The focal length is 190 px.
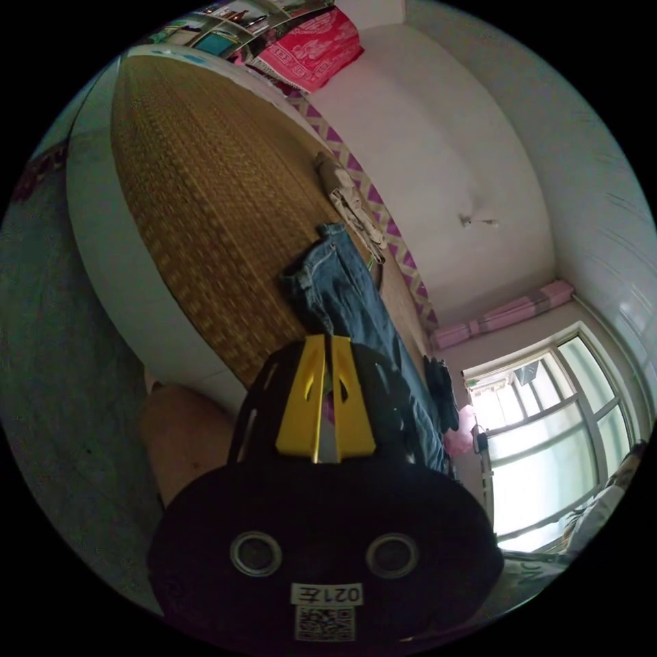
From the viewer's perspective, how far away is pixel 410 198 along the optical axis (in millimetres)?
1881

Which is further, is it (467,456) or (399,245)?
(399,245)

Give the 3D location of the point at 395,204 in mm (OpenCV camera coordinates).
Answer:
(753, -1570, 1973)

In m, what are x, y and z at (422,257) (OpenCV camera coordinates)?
(1.190, -1.013, 2.303)

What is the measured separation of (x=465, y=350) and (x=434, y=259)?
132.4cm

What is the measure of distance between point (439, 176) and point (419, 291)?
157.6cm

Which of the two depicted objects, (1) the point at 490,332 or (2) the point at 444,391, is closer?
(2) the point at 444,391

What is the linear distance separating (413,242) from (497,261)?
128.3cm

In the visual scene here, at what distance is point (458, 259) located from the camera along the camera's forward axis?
2.18 meters

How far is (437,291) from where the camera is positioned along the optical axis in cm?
252.8

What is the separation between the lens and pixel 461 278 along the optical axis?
232.0 centimetres

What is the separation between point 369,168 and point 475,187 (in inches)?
52.40

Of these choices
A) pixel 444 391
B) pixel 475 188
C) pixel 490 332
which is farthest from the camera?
pixel 490 332

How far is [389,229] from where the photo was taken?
217.2cm

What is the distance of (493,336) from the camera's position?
2.17 m

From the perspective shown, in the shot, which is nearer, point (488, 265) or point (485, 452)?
point (485, 452)

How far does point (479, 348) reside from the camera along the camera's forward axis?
2209mm

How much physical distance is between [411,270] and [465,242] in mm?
854

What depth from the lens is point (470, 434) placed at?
130.4 cm

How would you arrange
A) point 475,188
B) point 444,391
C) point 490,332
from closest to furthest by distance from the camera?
point 444,391 → point 475,188 → point 490,332

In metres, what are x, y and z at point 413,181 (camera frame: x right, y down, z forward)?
(0.941, -1.798, 1.742)

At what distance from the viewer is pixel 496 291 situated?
225.5cm

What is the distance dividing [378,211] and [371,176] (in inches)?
17.53
